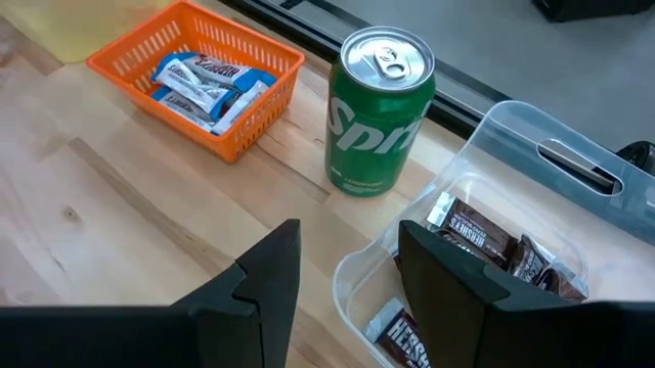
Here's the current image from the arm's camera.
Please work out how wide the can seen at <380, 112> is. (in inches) 2.4 in
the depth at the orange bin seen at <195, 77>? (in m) 0.313 m
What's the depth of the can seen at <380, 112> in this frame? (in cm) 18.8 cm
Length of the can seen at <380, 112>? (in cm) 12.3 cm
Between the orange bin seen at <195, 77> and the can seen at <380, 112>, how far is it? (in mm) 207 mm
